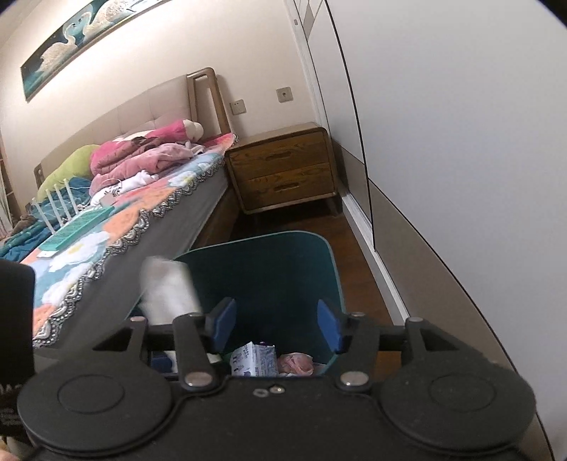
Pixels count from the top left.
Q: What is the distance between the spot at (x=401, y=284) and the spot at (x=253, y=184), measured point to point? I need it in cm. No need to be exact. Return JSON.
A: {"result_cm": 81}
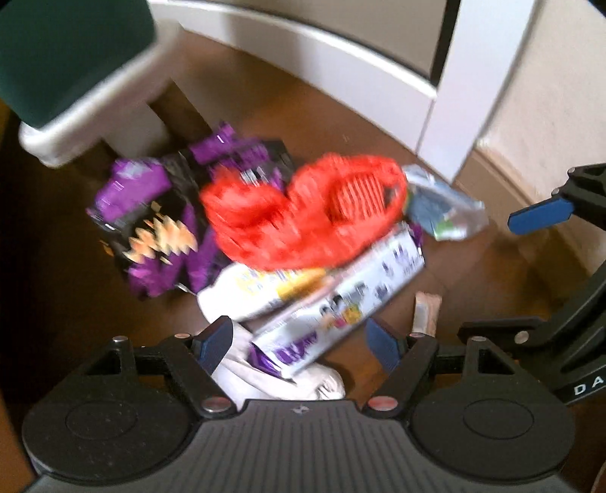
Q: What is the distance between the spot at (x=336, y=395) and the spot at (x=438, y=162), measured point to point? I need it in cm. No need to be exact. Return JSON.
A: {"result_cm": 29}
